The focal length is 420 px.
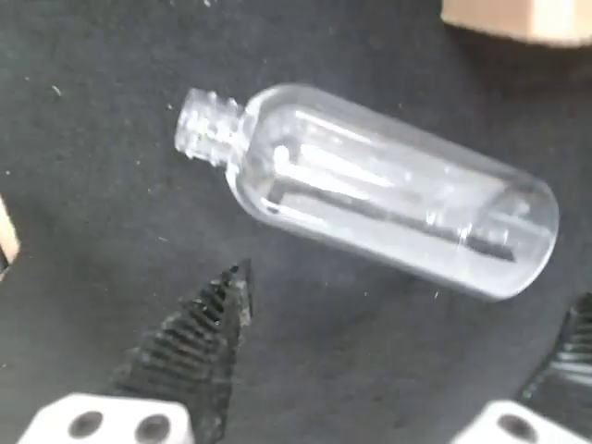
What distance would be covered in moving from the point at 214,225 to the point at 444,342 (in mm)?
122

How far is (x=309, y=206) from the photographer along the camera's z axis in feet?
0.506

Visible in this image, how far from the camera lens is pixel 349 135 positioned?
0.476 feet

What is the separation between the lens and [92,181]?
0.479 feet

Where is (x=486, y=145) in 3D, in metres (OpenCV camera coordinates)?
(0.072, -0.026, 0.155)

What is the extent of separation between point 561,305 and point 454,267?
64 millimetres

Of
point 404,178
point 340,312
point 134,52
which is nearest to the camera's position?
point 134,52

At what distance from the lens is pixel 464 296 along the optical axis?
18.7 centimetres

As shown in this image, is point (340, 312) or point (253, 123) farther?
point (340, 312)

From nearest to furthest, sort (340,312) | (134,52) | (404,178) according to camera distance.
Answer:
1. (134,52)
2. (404,178)
3. (340,312)

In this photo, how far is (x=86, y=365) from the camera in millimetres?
182

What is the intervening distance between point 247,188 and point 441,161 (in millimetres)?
71

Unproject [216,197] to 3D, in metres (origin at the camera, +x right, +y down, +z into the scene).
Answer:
(-0.027, -0.007, 0.153)

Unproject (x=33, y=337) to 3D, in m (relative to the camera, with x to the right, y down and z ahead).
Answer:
(-0.105, 0.049, 0.173)

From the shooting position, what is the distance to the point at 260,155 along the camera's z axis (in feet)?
0.466

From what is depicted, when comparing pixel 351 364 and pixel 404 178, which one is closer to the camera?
pixel 404 178

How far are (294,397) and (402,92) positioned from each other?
147 millimetres

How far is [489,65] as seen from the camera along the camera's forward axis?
142mm

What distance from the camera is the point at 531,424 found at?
6.8 cm

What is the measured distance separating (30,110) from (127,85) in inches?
1.26

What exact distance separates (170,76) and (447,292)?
0.464 feet

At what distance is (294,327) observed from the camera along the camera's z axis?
18.4cm
